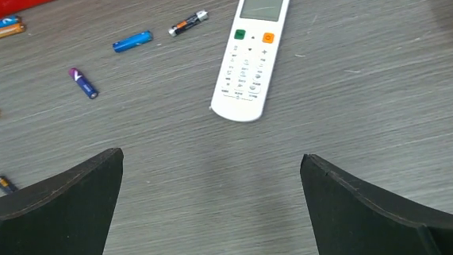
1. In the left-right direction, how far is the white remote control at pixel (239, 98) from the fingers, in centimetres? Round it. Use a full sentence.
The lateral offset of the white remote control at pixel (239, 98) from the gripper fingertips is 2 cm right.
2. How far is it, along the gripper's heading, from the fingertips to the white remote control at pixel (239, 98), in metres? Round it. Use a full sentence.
The gripper's remaining advance to be level with the white remote control at pixel (239, 98) is 0.10 m.
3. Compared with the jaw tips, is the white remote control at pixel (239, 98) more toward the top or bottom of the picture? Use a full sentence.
The white remote control at pixel (239, 98) is closer to the top edge than the jaw tips.
